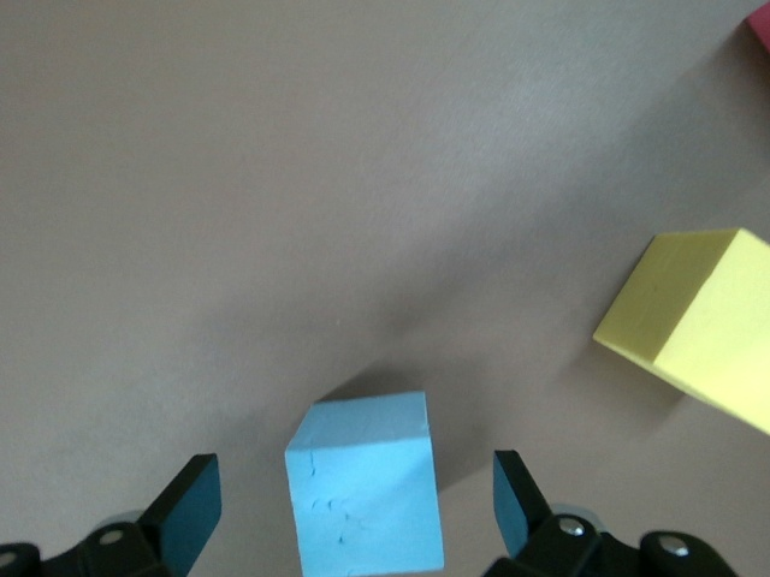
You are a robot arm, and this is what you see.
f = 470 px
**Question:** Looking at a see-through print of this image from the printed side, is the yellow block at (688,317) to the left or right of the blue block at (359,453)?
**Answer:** right

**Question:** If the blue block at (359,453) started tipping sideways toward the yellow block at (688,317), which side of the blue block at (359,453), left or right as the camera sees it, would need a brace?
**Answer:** right

